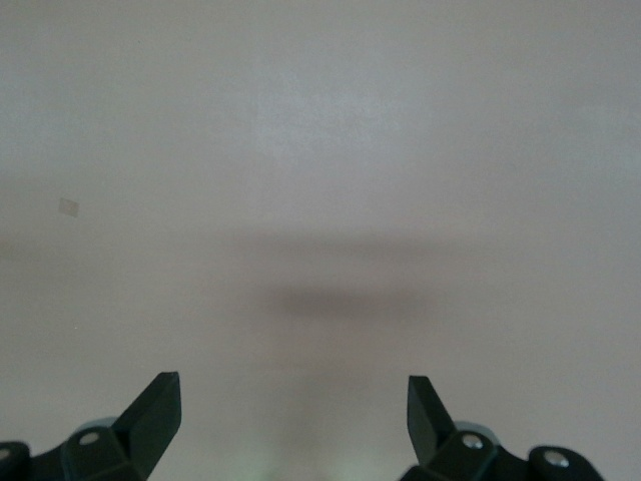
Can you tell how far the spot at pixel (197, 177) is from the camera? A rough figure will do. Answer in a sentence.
The depth of the spot at pixel (197, 177) is 57 cm.
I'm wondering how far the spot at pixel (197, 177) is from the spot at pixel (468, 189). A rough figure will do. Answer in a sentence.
The spot at pixel (468, 189) and the spot at pixel (197, 177) sit about 39 cm from each other.
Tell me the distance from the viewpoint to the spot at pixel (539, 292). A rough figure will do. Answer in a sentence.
In camera coordinates, the spot at pixel (539, 292) has a depth of 58 cm.
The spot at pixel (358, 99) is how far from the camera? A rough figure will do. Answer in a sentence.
The range from the camera to the spot at pixel (358, 99) is 54 cm.
